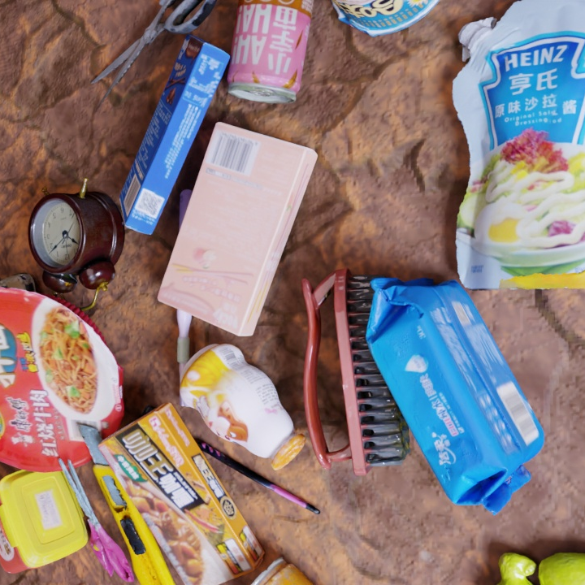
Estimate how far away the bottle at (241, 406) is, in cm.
59.5
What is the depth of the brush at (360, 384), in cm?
54.2
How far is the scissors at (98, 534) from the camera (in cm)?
68.2
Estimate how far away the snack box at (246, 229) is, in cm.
60.6
